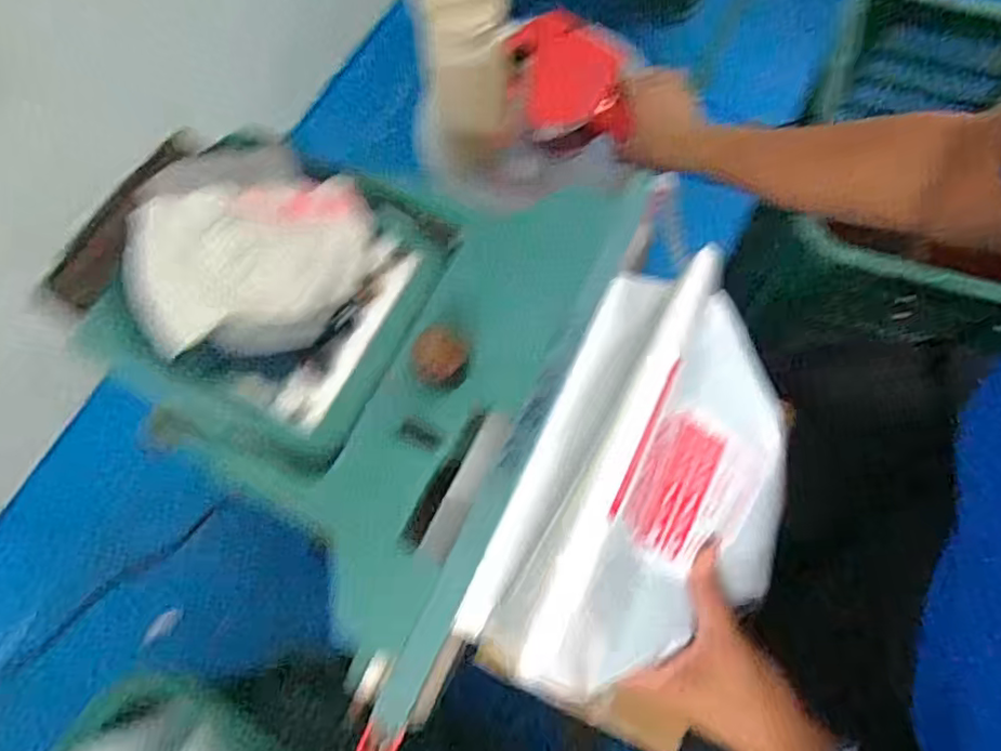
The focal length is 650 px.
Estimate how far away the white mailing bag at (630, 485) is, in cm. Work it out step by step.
Endpoints: (718, 248), (519, 687)
Actual size: about 28.3 cm
Apparent size = sqrt((718 - 519)^2 + (687 - 248)^2) = 482 px
Distance from the camera = focal length * actual size / apparent size = 650 * 28.3 / 482 = 38.2 cm
